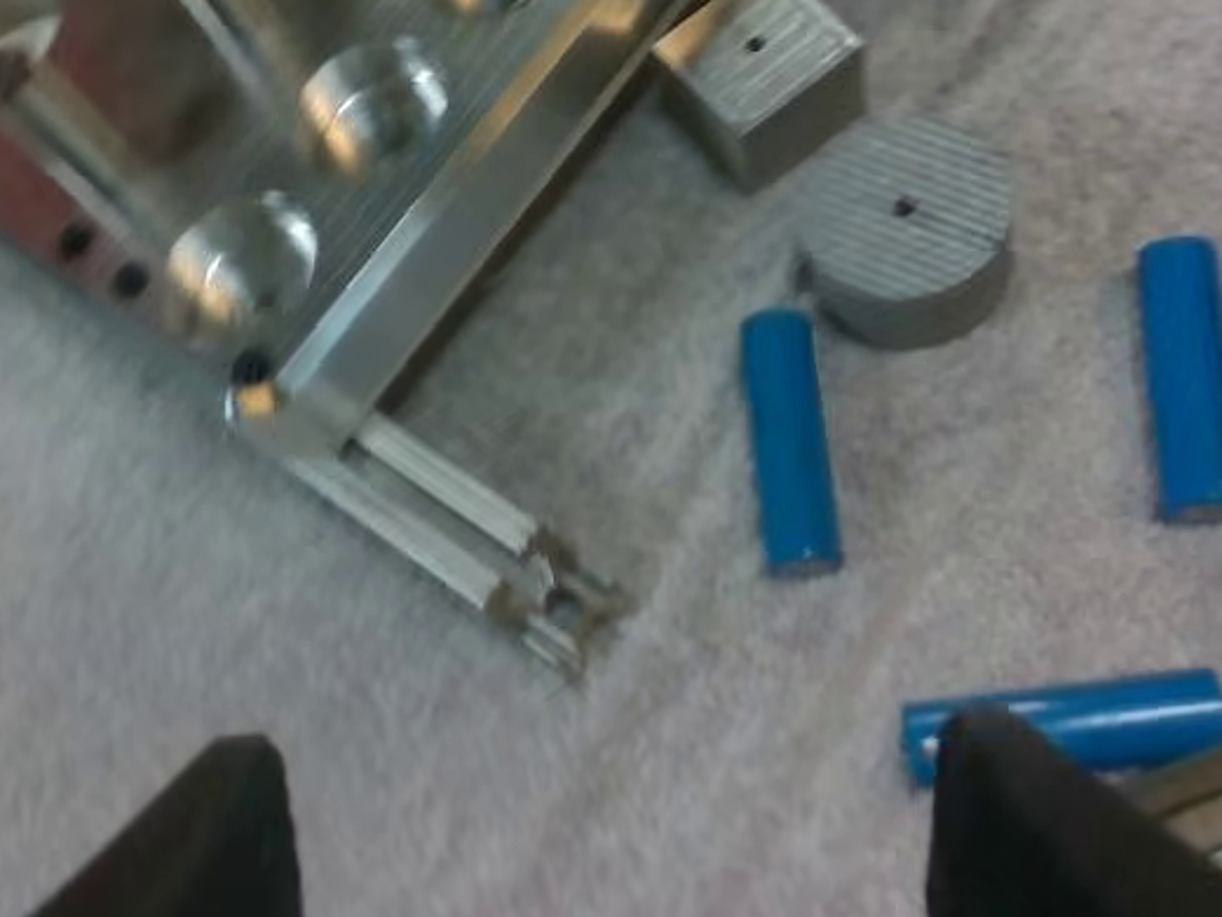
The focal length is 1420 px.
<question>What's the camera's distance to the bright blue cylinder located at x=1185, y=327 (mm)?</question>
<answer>326 millimetres.</answer>
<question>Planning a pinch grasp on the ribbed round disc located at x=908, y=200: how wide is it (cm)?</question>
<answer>4.8 centimetres.</answer>
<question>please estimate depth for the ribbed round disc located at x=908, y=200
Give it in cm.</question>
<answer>34.2 centimetres.</answer>
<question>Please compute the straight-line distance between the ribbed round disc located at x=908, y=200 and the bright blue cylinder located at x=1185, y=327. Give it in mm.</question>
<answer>68 millimetres.</answer>
